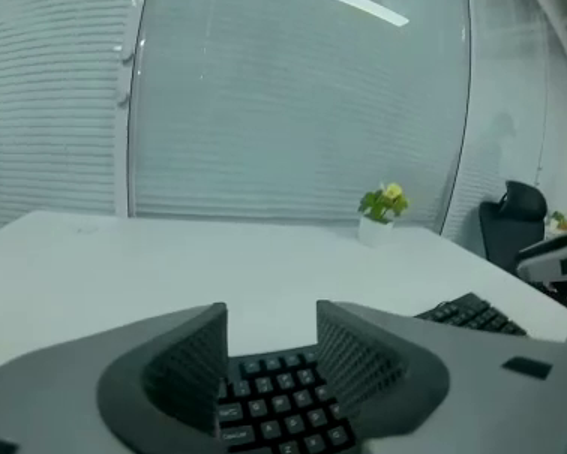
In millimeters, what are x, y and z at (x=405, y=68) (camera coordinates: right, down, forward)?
(377, -463, 536)

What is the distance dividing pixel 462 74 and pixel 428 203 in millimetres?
504

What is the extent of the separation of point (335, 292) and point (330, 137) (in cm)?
39.4

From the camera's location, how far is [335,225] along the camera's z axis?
0.665m

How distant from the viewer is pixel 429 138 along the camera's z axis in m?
0.653

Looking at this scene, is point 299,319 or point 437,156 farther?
point 437,156

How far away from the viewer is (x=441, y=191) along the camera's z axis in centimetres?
75.5

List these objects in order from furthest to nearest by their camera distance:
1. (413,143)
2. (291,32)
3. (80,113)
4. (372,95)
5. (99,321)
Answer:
(413,143) > (372,95) > (291,32) > (80,113) > (99,321)

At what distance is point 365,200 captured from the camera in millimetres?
539

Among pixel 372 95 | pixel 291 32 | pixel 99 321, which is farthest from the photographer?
pixel 372 95

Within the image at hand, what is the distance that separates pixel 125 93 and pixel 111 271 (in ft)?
1.235

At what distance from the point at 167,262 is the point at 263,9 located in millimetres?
600

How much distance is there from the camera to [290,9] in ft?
1.312

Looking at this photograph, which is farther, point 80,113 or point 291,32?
point 291,32

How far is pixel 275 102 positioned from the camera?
0.487 metres

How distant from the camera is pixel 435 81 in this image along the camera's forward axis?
58.0 centimetres

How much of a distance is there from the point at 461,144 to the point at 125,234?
1.102m

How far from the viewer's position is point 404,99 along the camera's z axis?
57.5 centimetres

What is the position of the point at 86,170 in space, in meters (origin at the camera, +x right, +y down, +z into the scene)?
(-0.458, -0.119, 0.407)

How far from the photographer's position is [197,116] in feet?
1.473

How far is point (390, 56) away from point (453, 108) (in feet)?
1.095

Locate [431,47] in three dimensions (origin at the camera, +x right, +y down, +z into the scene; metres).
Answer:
(0.497, -0.564, 0.529)

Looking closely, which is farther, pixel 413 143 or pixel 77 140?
pixel 413 143
